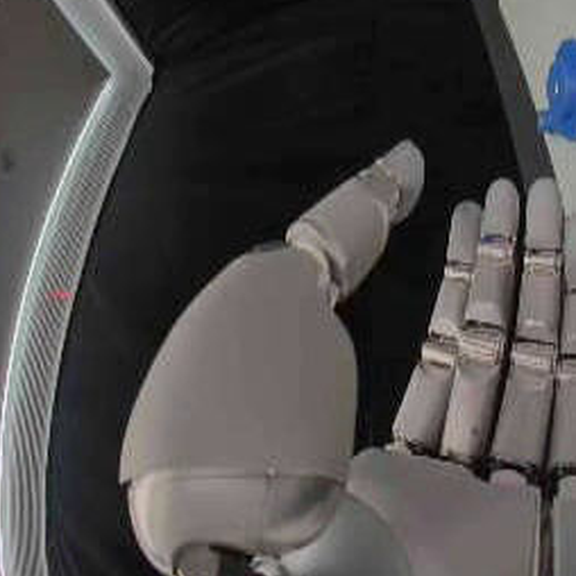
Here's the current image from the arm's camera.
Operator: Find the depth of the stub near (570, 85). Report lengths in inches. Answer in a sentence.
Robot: The picture puts the stub near (570, 85) at a depth of 4.5 in.
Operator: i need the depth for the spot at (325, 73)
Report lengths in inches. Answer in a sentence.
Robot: The depth at the spot at (325, 73) is 29.4 in.
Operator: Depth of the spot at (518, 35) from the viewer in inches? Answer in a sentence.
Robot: The depth of the spot at (518, 35) is 8.7 in.
